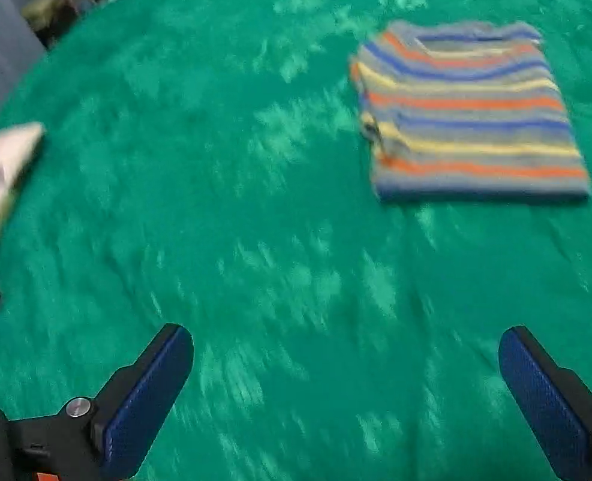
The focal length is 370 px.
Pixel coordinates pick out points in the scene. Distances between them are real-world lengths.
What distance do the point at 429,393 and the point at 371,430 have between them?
0.145 ft

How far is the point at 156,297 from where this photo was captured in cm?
30.6

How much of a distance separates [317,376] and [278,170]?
0.624ft

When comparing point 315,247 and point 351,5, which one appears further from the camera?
point 351,5

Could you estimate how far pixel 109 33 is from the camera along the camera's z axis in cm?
73.8

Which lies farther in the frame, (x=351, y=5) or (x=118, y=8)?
(x=118, y=8)

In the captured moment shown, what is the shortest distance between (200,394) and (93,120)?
473 millimetres

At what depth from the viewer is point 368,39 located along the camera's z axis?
1.335 feet

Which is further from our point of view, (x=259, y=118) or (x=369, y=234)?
(x=259, y=118)

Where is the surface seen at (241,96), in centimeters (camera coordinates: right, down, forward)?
(-6.9, -17.1, 41.6)

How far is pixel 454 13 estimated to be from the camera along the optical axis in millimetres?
401

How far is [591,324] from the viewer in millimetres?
191

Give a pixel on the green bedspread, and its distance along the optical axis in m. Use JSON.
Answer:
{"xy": [252, 244], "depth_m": 0.306}

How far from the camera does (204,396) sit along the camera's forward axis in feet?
0.82

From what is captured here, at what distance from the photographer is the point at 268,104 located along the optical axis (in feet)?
1.29

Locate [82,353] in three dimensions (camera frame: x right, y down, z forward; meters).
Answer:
(-0.202, 0.106, 0.292)

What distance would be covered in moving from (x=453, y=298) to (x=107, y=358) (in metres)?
0.29

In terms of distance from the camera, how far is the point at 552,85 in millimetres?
294
